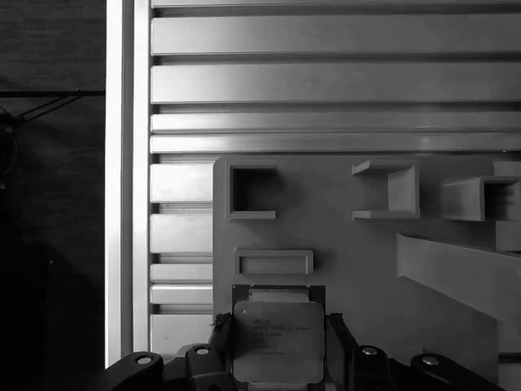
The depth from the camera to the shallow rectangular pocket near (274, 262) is 0.24 m.
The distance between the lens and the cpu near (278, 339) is 0.15 m.
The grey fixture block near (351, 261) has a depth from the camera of 0.25 m.
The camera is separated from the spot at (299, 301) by 0.15 m.
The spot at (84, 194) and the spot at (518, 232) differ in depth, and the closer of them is the spot at (518, 232).
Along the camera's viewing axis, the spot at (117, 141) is 0.26 m out.
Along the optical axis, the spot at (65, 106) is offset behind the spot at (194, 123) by 0.86 m.
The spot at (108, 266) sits 0.26 m from the camera.
